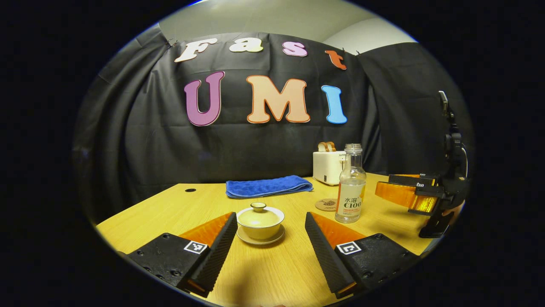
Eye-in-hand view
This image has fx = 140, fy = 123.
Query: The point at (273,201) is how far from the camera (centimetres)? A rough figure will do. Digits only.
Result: 43
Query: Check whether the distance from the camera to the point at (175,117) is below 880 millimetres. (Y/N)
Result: Y
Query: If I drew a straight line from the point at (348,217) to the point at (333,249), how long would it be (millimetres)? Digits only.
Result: 221
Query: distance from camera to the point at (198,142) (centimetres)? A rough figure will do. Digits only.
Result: 65
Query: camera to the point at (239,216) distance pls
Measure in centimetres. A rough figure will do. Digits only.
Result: 21
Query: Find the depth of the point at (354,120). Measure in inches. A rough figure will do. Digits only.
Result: 29
